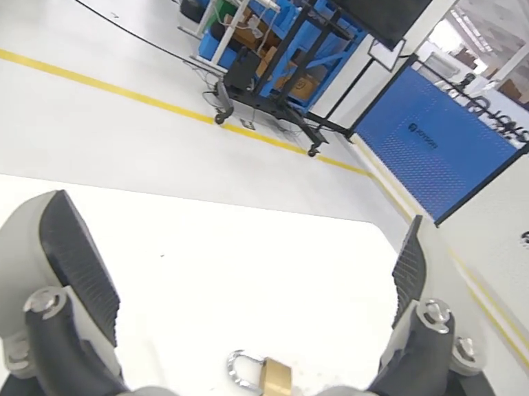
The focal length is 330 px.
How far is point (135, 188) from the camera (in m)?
1.436
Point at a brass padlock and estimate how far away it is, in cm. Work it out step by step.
Position in the image: (275, 381)
Opposite edges: (256, 392), (269, 358)
Size in pixels = √((269 - 256)² + (392 - 358)²) = 36 px
Real size ≈ 3.5 cm
Depth = focal length × real size / size in pixels = 330 × 3.5 / 36 = 32.1 cm
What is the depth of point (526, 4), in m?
4.821
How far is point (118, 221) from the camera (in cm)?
37.1
